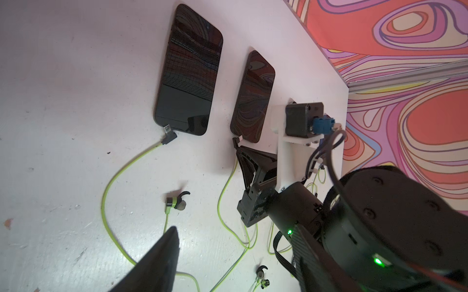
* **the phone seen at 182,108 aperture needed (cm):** 7.2
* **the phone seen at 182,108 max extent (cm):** 14.8
